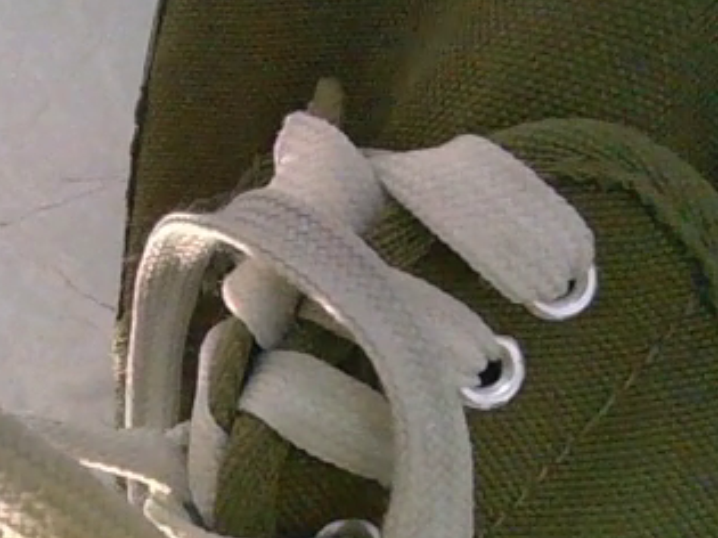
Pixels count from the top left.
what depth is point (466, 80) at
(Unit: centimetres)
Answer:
around 10.2cm
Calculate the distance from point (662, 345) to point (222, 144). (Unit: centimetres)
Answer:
around 6.2cm
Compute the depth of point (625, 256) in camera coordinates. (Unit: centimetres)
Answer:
around 9.5cm
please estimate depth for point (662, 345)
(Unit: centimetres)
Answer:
around 9.6cm
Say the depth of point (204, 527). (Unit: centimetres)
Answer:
around 9.8cm
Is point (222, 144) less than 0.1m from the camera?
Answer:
no
